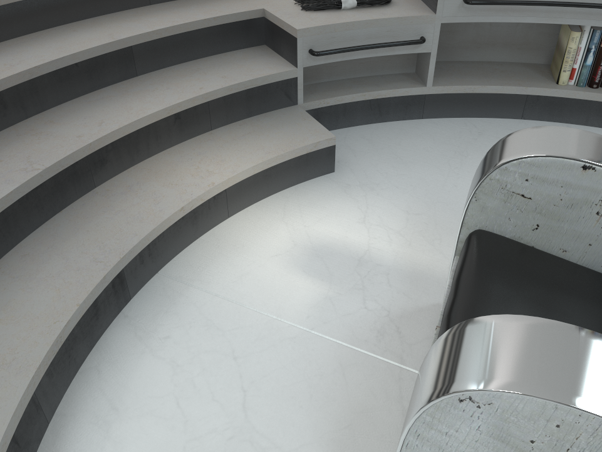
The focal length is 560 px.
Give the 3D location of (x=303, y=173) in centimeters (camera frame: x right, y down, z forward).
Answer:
(1, -22, 231)

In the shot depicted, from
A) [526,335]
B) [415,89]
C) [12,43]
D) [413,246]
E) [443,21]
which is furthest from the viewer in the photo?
[415,89]

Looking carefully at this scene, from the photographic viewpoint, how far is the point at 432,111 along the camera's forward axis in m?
2.78

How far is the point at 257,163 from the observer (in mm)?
2126

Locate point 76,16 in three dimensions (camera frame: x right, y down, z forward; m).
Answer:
(-0.99, -0.92, 2.42)

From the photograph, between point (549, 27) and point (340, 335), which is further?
point (549, 27)

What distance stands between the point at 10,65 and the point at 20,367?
47.2 inches

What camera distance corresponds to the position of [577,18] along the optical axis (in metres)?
2.45

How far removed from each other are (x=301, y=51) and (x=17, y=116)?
3.81ft

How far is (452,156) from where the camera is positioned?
2502 millimetres

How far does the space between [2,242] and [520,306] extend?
1.47m

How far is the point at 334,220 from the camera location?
213 cm

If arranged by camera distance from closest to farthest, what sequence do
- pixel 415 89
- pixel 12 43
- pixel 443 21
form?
pixel 12 43, pixel 443 21, pixel 415 89

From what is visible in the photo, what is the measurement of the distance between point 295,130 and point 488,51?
1.28 meters

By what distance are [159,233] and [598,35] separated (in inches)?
84.7

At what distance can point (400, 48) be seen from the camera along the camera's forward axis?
2548mm

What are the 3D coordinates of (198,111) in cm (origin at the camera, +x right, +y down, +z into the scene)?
(-42, -47, 225)

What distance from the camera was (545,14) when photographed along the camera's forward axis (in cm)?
247

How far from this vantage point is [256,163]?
213cm

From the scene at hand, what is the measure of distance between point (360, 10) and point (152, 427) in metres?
1.98

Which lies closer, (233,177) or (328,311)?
(328,311)

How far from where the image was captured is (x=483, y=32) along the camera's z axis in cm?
286
